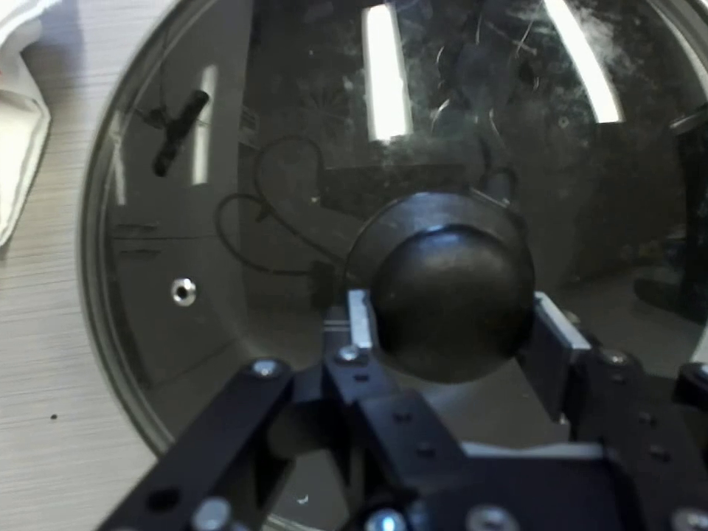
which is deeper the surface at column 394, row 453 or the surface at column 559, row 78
surface at column 559, row 78

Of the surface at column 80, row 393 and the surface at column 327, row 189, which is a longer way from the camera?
surface at column 80, row 393

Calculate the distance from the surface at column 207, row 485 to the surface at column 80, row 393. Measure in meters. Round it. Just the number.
0.26

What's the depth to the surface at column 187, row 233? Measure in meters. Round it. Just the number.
0.21

